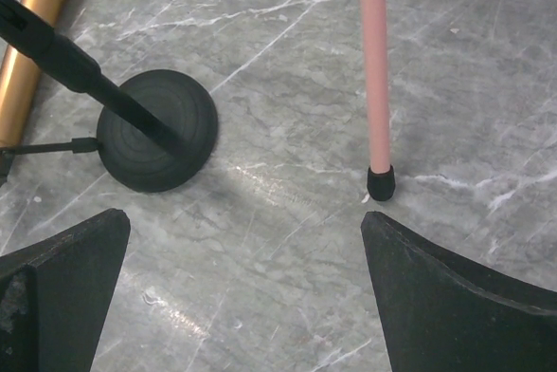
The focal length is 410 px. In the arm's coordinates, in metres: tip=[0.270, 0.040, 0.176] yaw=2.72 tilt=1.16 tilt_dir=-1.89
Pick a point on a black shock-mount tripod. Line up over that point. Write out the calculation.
Black shock-mount tripod: pixel (153, 142)
Where the gripper would land: (303, 254)
Gap right in the picture ≈ -0.121 m
Gap up in the picture ≈ 0.091 m
Picture right, in the arm's axes = (cos(yaw), sin(yaw)) = (cos(2.72), sin(2.72)) = (-0.912, 0.409)
Picture up, in the arm's axes = (-sin(yaw), cos(yaw)) = (-0.409, -0.912)
Move = gap right × picture right + gap up × picture up = -0.121 × (-0.912, 0.409) + 0.091 × (-0.409, -0.912) = (0.073, -0.132) m
Goal = tip + move = (0.270, 0.040) + (0.073, -0.132) = (0.343, -0.092) m
Length of the move = √(0.073² + (-0.132)²) = 0.151 m
Already lined up (within 0.02 m)? 0.151 ≥ 0.02, so no
